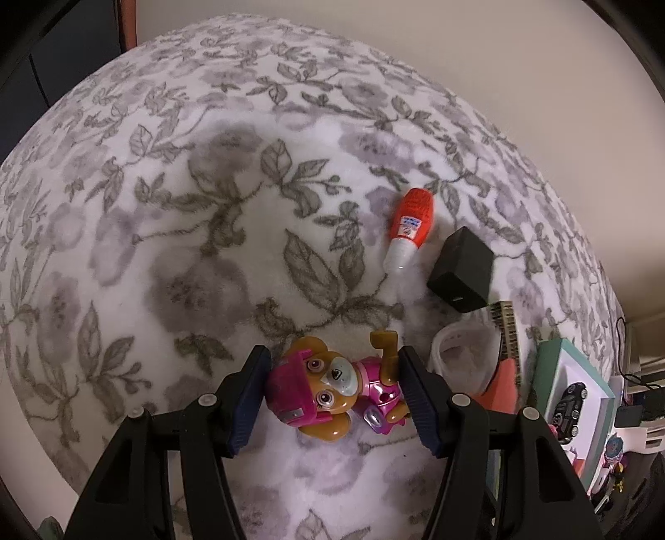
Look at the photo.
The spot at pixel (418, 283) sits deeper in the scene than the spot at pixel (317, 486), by 5.5 cm.
